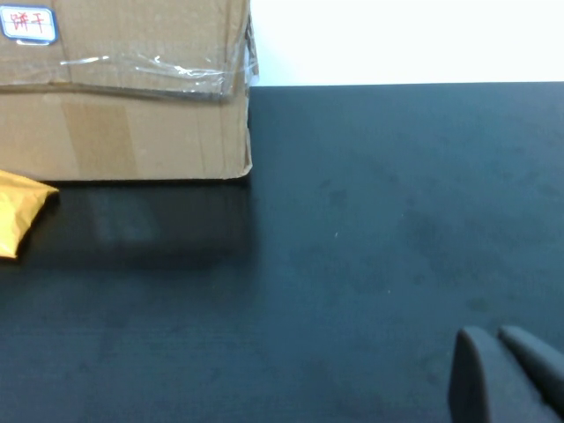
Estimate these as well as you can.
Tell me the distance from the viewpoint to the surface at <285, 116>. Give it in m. 0.611 m.
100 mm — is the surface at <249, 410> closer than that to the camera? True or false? False.
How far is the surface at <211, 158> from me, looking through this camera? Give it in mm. 499 mm.
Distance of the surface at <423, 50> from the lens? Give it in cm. 65.9 cm.
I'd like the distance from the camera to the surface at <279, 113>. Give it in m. 0.616 m.
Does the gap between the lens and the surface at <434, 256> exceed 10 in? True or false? True.
